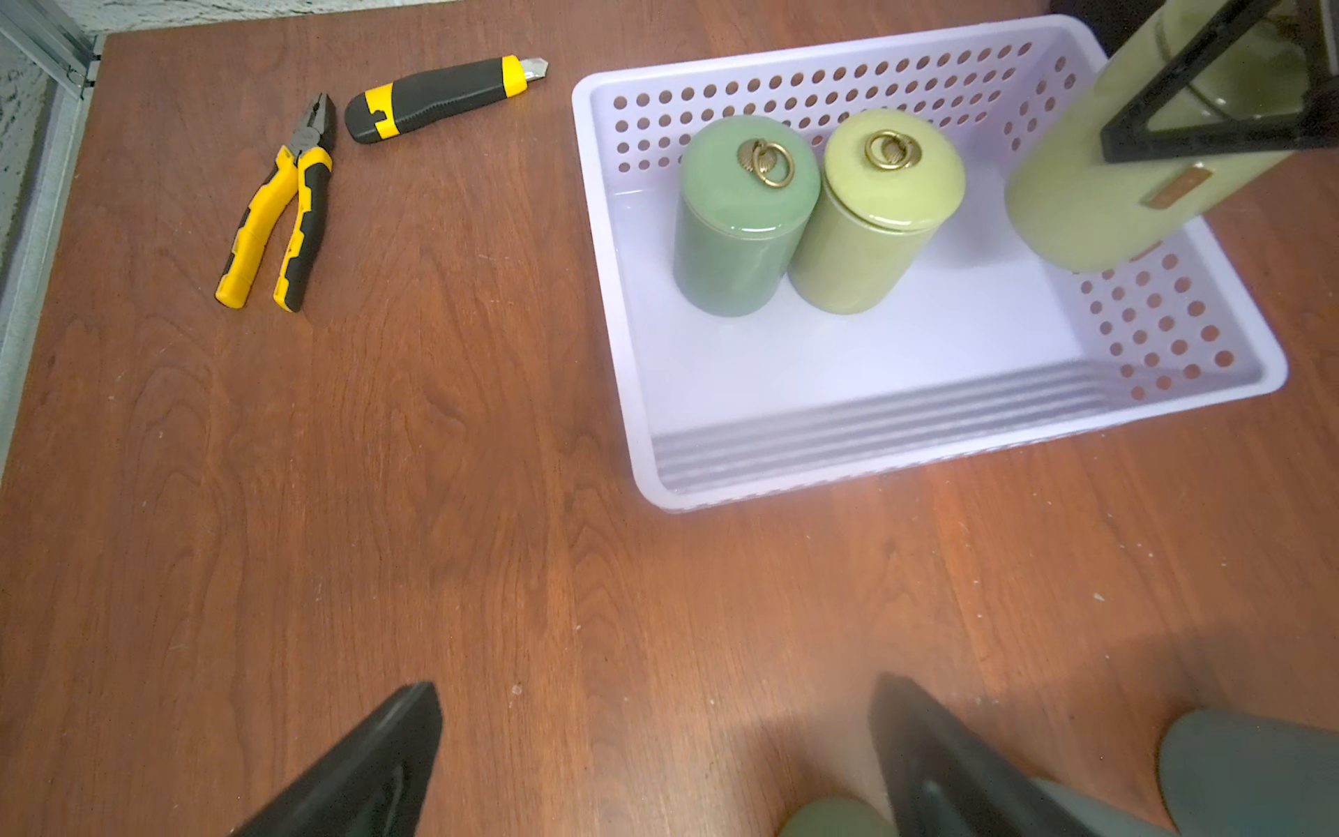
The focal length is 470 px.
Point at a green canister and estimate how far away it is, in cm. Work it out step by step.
Location: (750, 178)
Edge pixels: (679, 207), (804, 225)
Apparent size = √((804 − 679)² + (225 − 207)²) = 126 px
Actual size ≈ 7.1 cm
Depth = focal length × actual size ÷ apparent size = 470 × 7.1 ÷ 126 = 26.5 cm
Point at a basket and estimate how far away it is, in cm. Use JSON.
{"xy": [1001, 353], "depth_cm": 32.7}
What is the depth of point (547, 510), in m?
0.29
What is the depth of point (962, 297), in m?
0.34
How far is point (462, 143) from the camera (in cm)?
37.4
